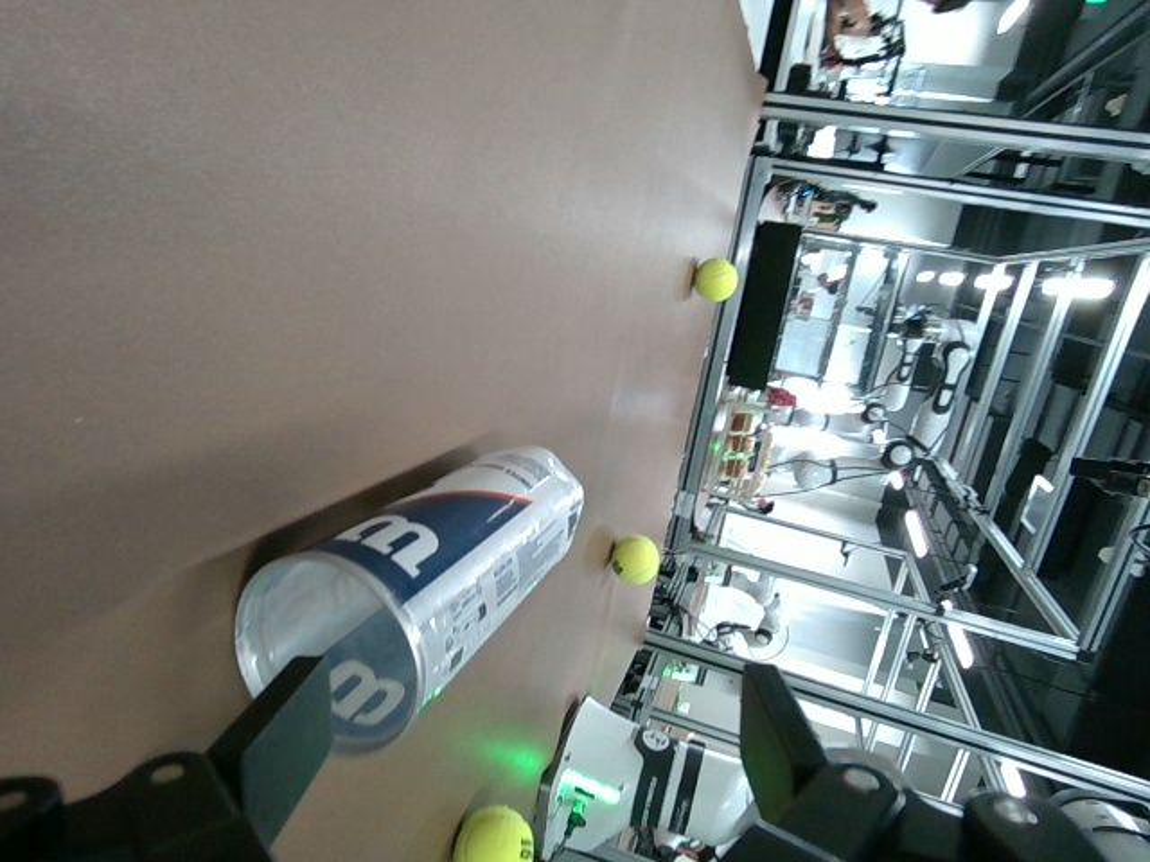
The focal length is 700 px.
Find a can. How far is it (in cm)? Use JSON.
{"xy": [401, 593], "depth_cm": 24.4}
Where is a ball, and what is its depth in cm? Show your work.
Location: (496, 834)
Opposite edges: (459, 834), (530, 834)
Apparent span = 530 - 459 = 71 px
True span: about 5.9 cm
Depth = focal length * true span / apparent span = 700 * 5.9 / 71 = 58.2 cm
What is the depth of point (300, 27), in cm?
21.3
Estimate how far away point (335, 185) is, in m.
0.245
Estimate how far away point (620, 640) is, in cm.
126.2
